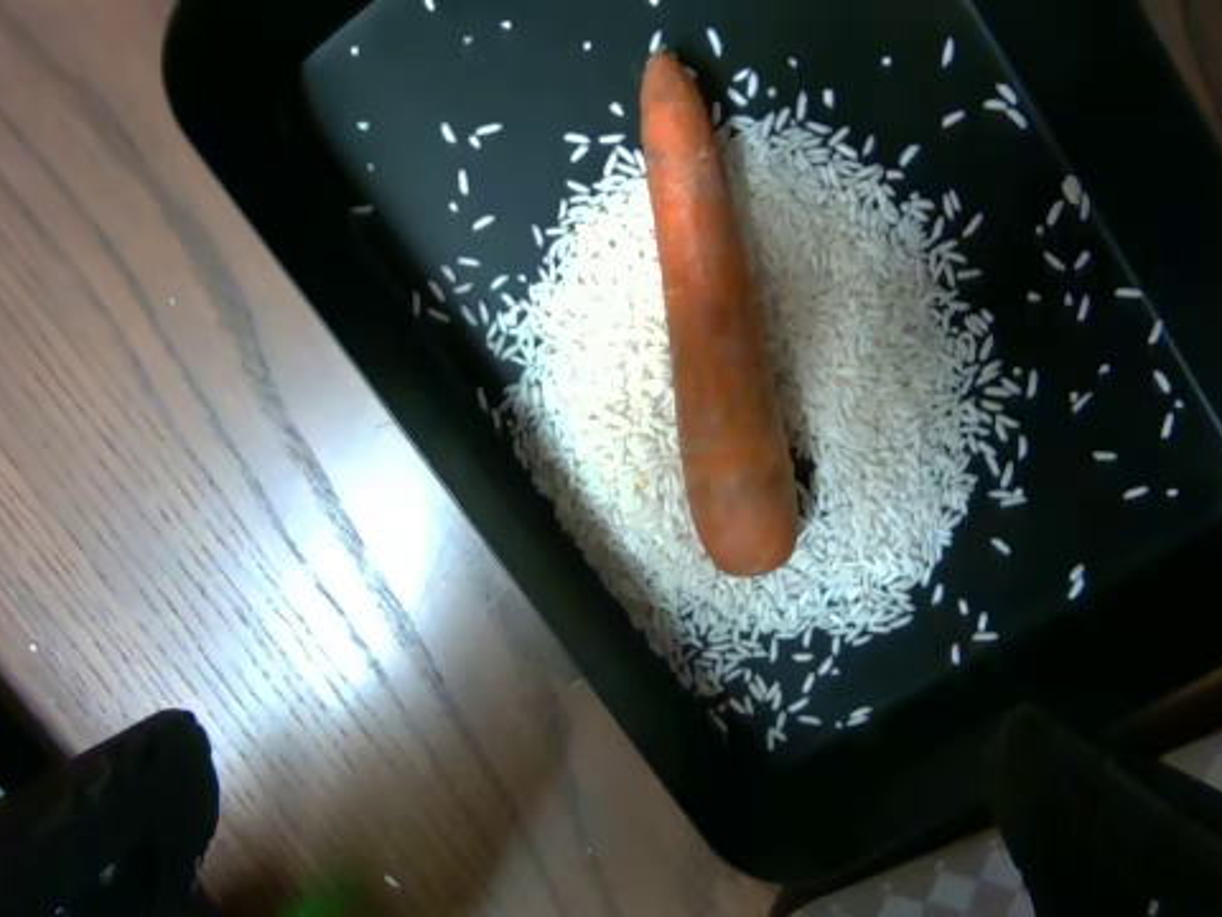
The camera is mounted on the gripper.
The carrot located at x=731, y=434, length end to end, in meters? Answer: 0.128m
